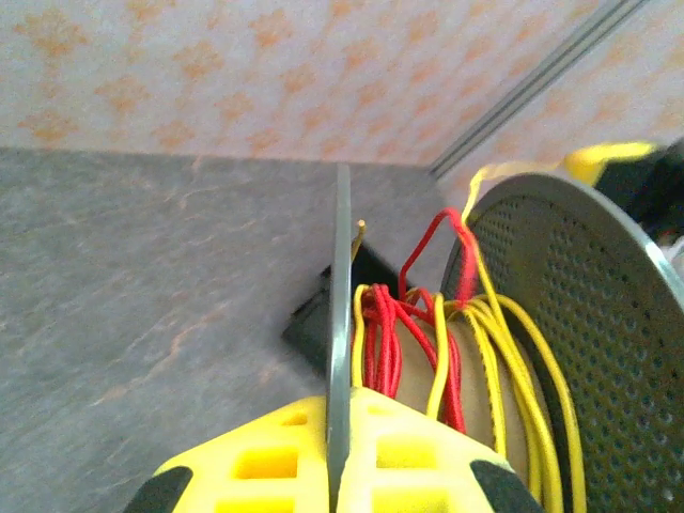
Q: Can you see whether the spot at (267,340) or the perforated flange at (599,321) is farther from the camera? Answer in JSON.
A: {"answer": "spot at (267,340)"}
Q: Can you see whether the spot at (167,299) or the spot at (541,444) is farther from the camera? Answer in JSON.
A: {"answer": "spot at (167,299)"}
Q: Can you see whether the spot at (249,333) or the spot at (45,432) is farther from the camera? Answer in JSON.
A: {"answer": "spot at (249,333)"}
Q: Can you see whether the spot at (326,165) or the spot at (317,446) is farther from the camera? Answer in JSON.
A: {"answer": "spot at (326,165)"}
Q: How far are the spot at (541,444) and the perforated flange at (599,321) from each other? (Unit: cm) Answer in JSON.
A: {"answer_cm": 4.0}
